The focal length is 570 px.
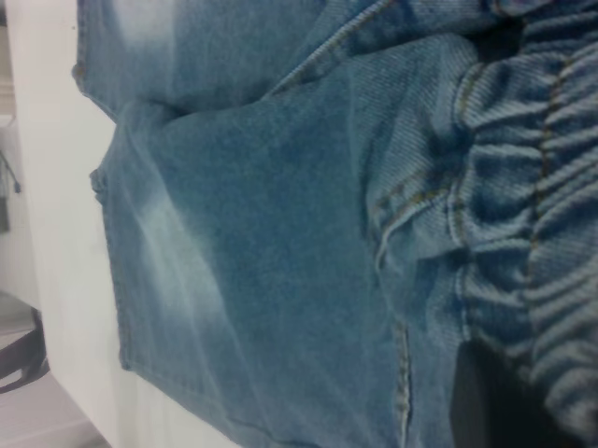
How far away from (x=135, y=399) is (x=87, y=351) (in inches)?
7.02

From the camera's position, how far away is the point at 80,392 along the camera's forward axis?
0.782 metres

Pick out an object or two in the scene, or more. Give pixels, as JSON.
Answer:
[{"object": "pleated waistband", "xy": [533, 234]}]

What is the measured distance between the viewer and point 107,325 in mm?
612

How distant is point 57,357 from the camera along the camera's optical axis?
89.8 cm

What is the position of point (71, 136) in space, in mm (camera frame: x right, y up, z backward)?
(-250, 104, -643)

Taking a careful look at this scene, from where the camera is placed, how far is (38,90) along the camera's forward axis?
76.6 cm

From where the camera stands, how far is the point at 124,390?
0.591m

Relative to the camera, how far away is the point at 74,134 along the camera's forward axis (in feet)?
2.081

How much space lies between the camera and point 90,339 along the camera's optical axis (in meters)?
0.691

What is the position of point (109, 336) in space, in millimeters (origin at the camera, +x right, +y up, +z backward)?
(-197, -115, -611)

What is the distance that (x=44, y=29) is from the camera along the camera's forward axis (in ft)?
2.319

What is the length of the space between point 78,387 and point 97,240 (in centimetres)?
29.8
